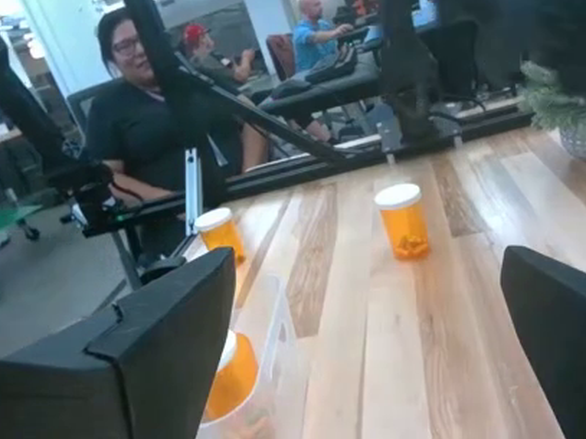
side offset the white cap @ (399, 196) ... 5.9 cm to the right.
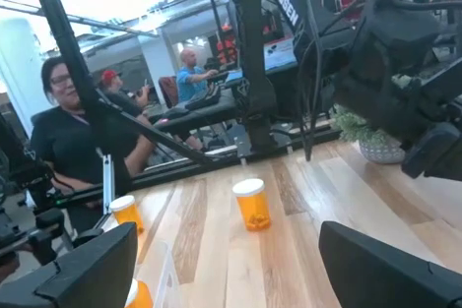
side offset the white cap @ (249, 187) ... 5.9 cm to the right.
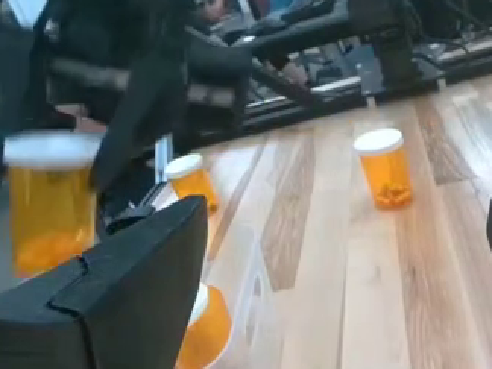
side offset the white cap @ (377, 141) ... 5.7 cm to the right.
